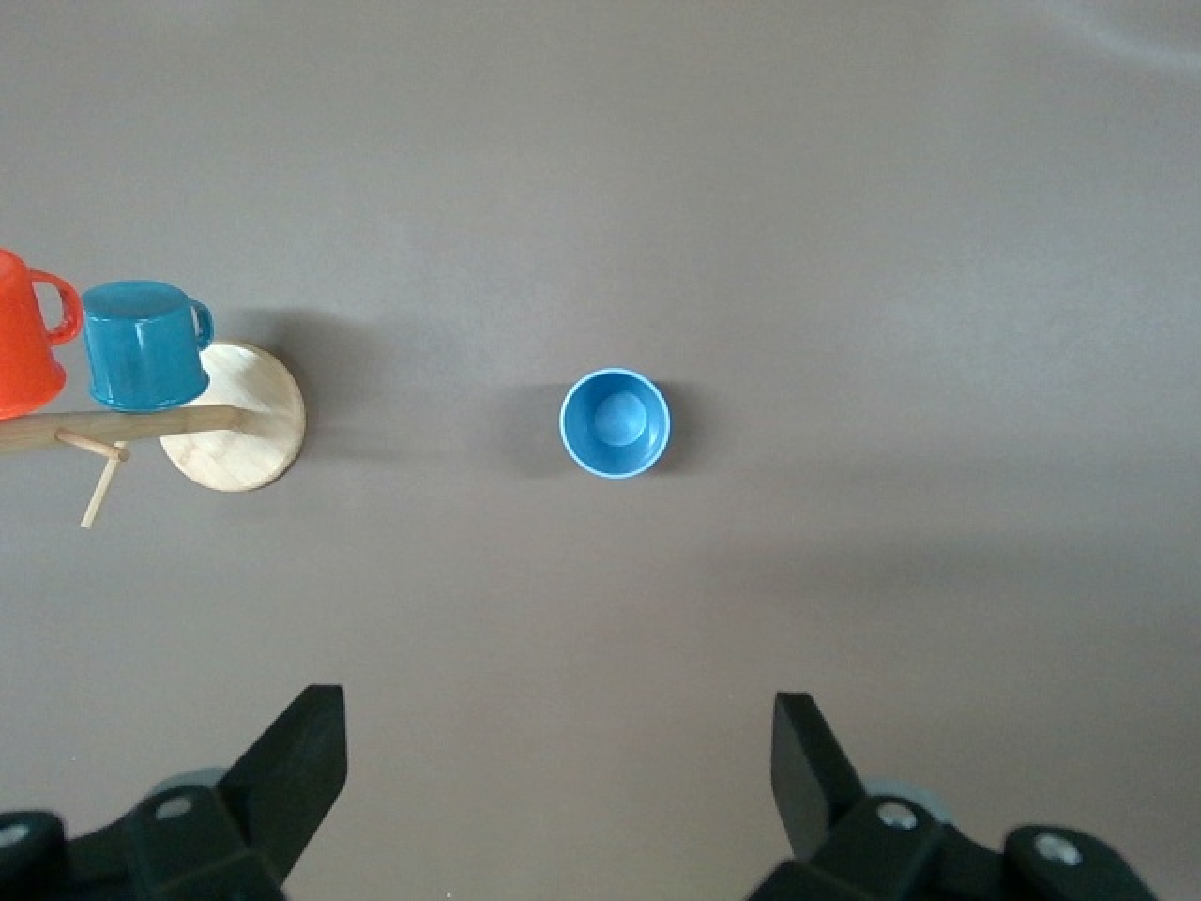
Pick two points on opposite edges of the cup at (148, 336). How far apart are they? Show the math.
True span ≈ 9.1 cm
Edge pixels: (148, 282), (148, 412)
Span in the image = 412 - 282 = 130 px
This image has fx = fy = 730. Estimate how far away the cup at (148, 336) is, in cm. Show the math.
Depth = focal length * true span / span in the image = 730 * 9.1 / 130 = 51.1 cm
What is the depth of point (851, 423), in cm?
61.7
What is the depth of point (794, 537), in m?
0.63
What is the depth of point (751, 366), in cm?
61.6
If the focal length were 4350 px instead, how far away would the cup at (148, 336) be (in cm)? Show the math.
Depth = focal length * true span / span in the image = 4350 * 9.1 / 130 = 304.5 cm
